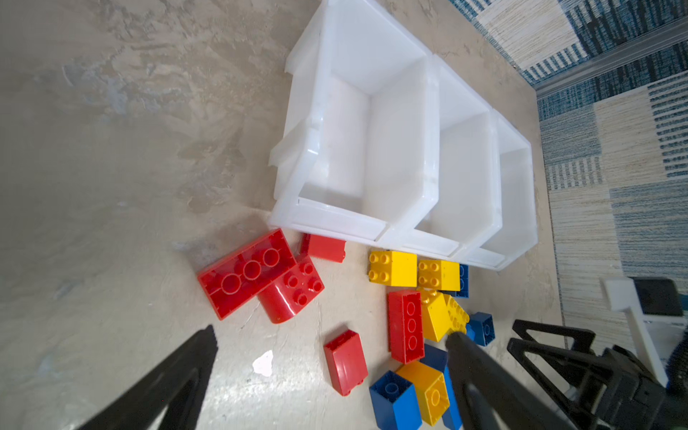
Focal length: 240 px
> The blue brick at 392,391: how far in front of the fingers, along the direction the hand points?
75mm or so.
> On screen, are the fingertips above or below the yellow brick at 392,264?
In the photo, the fingertips are below the yellow brick at 392,264.
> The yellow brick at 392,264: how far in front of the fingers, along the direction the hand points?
124mm or so.
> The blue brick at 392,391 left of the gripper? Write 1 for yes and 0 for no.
0
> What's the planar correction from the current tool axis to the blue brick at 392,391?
The alignment correction needed for the blue brick at 392,391 in the end effector's frame is 58mm right and 172mm down.
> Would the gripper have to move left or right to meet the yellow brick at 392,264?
My answer: right.
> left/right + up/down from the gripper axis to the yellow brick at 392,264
It's 57mm right and 63mm down in the gripper's frame.
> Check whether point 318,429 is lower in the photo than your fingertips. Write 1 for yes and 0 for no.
1.
